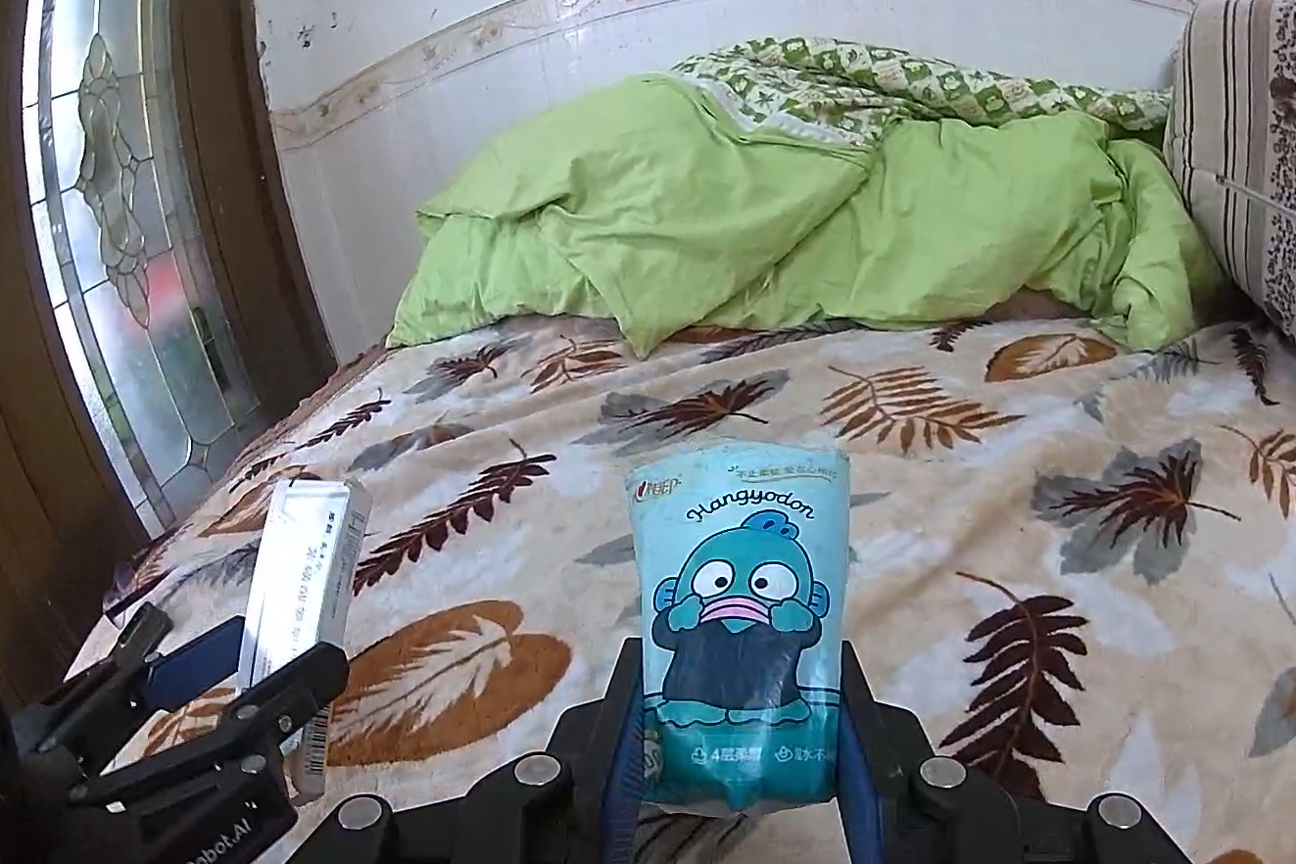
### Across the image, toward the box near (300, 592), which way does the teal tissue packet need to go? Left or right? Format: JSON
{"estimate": "left"}

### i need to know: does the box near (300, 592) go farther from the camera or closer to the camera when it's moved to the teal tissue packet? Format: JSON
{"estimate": "closer"}

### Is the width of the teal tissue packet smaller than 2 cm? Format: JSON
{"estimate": false}

